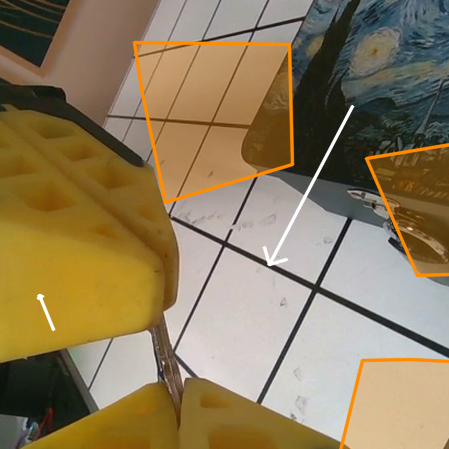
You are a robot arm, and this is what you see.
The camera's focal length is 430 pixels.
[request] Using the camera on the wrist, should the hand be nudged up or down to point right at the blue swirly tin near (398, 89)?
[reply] Up.
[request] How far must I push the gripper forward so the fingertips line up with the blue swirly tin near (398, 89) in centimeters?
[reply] About 11.3 cm.
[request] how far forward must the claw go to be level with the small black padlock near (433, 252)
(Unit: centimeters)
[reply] About 9.5 cm.
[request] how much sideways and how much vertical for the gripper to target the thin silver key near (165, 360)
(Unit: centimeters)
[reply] 0.2 cm left, 0.7 cm up.
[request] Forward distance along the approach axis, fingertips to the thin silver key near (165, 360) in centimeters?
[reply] About 0.6 cm.
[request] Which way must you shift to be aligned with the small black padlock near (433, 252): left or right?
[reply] Right.
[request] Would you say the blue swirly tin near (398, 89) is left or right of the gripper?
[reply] Right.
